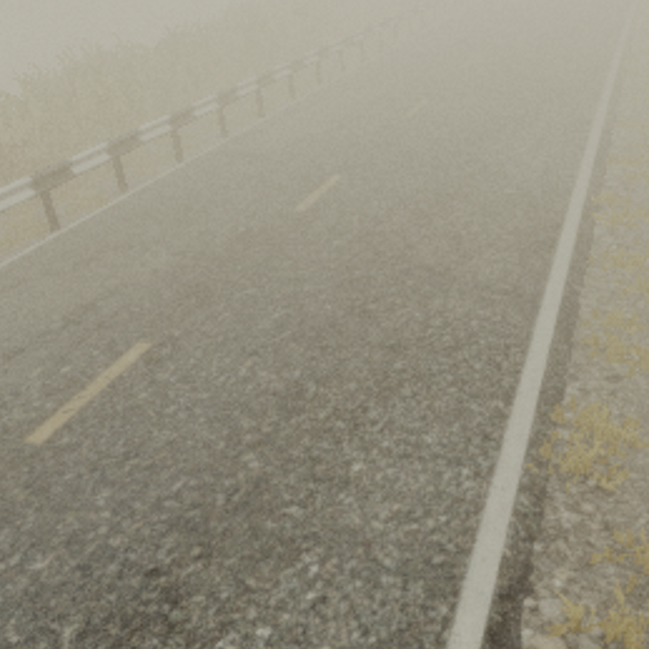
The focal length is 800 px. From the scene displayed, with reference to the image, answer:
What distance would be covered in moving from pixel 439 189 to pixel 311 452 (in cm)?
656

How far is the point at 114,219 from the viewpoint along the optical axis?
40.1ft

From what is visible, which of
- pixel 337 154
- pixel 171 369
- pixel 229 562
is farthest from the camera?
pixel 337 154

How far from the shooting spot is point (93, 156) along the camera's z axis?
13202 millimetres

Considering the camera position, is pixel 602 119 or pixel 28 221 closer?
pixel 28 221

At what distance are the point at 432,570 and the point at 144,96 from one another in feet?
51.0

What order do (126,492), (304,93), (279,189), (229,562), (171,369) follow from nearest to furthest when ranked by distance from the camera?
1. (229,562)
2. (126,492)
3. (171,369)
4. (279,189)
5. (304,93)

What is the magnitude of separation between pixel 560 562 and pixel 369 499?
126cm

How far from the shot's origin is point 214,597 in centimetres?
450

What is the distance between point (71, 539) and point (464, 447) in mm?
2761

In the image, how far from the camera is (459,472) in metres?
5.43

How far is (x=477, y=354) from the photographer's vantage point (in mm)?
6951

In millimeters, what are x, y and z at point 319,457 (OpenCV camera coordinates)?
(-34, 974, 5708)

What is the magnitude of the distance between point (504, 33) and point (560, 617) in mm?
24750

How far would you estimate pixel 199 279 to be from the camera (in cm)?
919

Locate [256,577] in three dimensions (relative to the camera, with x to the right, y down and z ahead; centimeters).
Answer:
(-40, 151, 463)

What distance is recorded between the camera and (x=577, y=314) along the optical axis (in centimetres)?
778

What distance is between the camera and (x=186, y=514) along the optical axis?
5221mm

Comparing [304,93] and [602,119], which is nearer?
[602,119]

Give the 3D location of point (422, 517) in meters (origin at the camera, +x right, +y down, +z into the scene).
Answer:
(0.63, 1.25, 5.02)

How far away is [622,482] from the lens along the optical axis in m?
5.40

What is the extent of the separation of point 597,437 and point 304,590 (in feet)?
8.47

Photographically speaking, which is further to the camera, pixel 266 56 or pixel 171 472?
pixel 266 56
